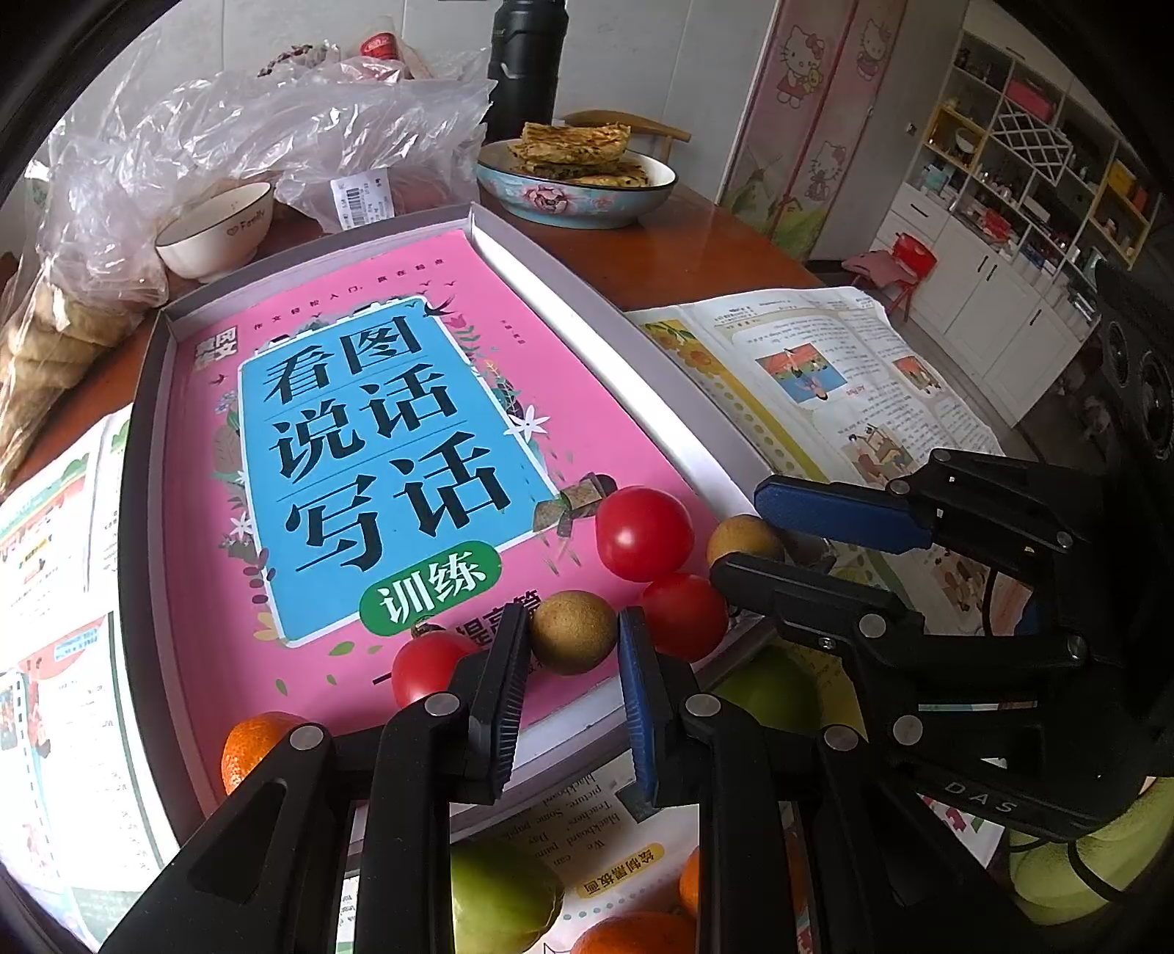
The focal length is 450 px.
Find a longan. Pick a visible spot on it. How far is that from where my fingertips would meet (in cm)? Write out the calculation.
Where the fingertips would meet: at (577, 620), depth ≈ 13.1 cm
Longan: at (571, 631), depth ≈ 11.4 cm
Forward = object depth - fingertip depth = 11.4 - 13.1 = -1.7 cm
Right of the fingertips ≈ -0.1 cm
Down from the fingertips ≈ -0.1 cm
Straight-line distance = √(forward² + right² + down²) = √((-1.7)² + (-0.1)² + (-0.1)²) = 1.7 cm
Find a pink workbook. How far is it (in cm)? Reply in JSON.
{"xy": [206, 477], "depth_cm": 15.2}
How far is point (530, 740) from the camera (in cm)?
12.4
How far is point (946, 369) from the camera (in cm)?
193.2
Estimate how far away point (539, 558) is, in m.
0.156
